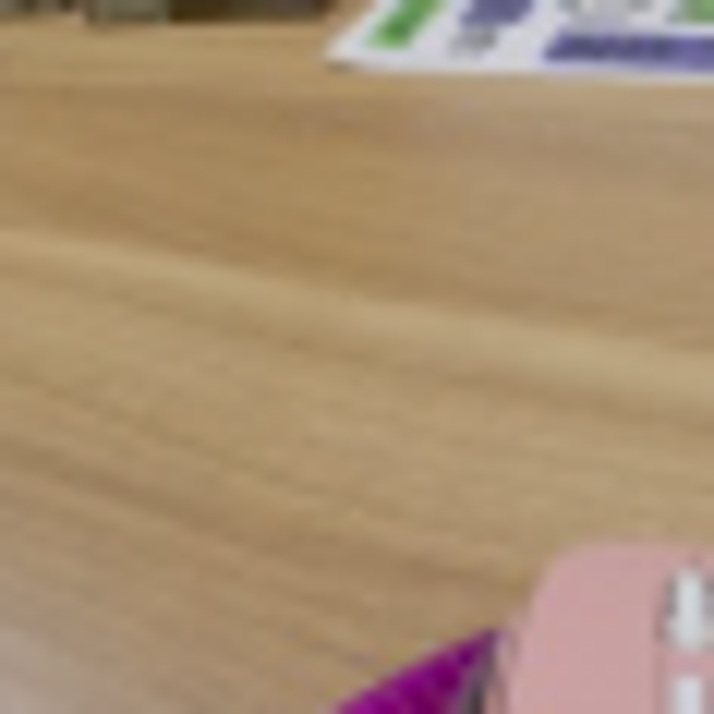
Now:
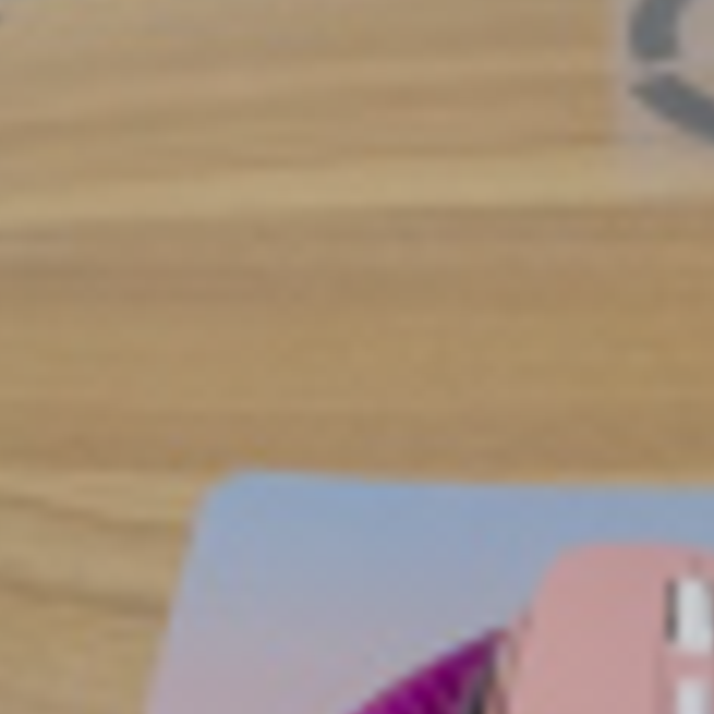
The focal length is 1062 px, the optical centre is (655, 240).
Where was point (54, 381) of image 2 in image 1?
out of view
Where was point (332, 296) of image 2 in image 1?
out of view
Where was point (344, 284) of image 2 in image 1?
out of view
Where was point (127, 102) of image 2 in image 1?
out of view
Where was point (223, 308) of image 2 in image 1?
out of view
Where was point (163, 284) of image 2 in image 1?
out of view
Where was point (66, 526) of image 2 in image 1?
out of view
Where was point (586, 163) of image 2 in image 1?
out of view
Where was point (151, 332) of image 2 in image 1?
out of view
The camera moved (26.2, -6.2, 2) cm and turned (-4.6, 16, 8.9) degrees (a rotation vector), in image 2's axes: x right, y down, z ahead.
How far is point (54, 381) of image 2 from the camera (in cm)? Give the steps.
Same point in image 1: out of view, so can't triangulate
Depth ≈ 28.6 cm
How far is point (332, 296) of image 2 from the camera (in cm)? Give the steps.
Same point in image 1: out of view, so can't triangulate
Depth ≈ 31.6 cm
